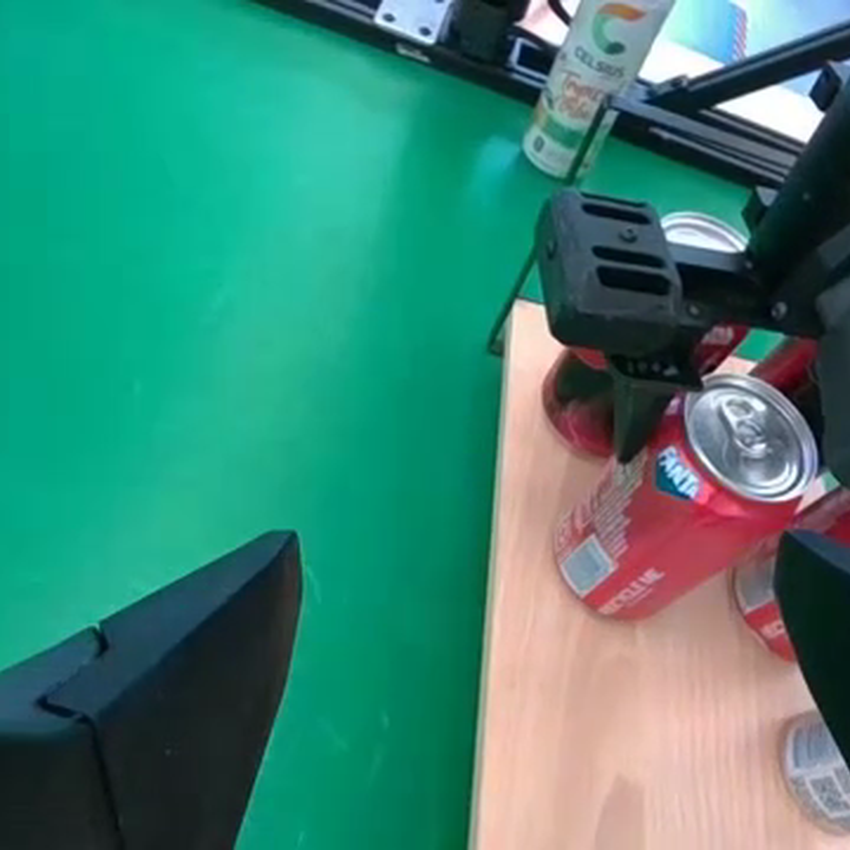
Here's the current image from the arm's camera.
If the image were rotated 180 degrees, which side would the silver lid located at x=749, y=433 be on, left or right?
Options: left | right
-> left
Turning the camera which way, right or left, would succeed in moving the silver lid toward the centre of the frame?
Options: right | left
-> right
